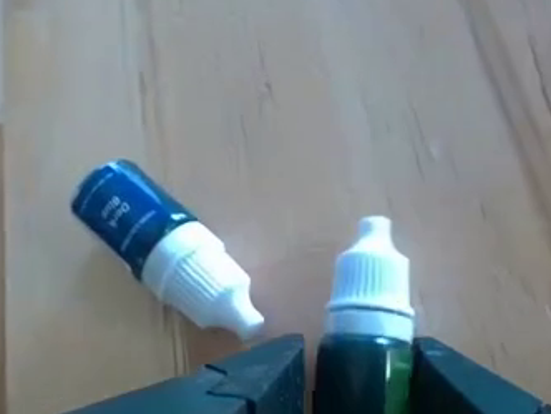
**Question:** If the blue bottle near column 141, row 228 slid into the green dropper bottle near column 365, row 373, which way would the green dropper bottle near column 365, row 373 get knocked from the camera's view, right or left?
**Answer:** right

**Question:** Viewed from the camera, which direction does the green dropper bottle near column 365, row 373 move if it trades places with the blue bottle near column 141, row 228: left or right?
**Answer:** left

**Question:** For a loop over y counting down from height-1 in top-left-origin pixel coordinates, which is reached first, the blue bottle near column 141, row 228 or the green dropper bottle near column 365, row 373?
**Answer:** the green dropper bottle

